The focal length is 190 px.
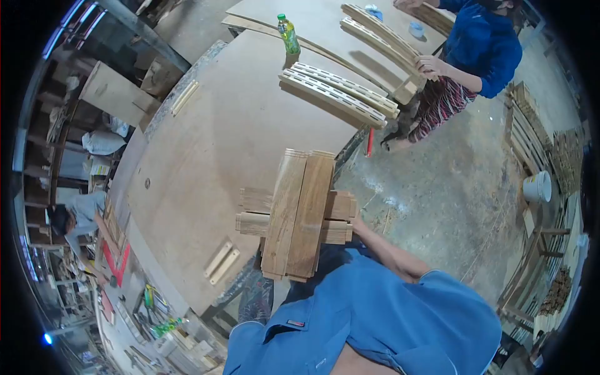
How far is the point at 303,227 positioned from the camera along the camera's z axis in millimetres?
325

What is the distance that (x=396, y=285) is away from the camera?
0.924 feet

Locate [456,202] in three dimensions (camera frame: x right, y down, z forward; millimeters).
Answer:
(1348, 120, 1303)

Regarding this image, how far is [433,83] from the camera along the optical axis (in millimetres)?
804

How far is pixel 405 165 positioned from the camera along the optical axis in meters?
1.40

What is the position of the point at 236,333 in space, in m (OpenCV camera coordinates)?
(-0.140, 0.298, 0.291)

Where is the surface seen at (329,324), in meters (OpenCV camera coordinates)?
(0.036, 0.194, 0.223)

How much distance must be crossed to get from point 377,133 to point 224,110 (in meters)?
1.18

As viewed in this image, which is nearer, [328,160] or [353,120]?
[328,160]

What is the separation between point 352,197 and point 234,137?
531mm

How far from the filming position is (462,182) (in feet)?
4.31

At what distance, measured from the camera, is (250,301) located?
14.56 inches

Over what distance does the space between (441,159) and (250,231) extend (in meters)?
1.68

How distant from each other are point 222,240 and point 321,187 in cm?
49.3

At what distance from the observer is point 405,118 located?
146.6 centimetres

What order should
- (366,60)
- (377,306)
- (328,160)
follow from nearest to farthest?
(377,306) < (328,160) < (366,60)

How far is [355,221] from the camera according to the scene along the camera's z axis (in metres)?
0.51

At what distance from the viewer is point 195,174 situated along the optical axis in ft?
2.31

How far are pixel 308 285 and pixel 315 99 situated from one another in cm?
59.6

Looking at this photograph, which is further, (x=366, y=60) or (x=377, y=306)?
(x=366, y=60)

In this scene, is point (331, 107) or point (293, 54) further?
point (293, 54)

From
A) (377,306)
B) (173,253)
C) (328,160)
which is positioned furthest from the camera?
(173,253)

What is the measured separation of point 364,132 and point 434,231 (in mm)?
1226
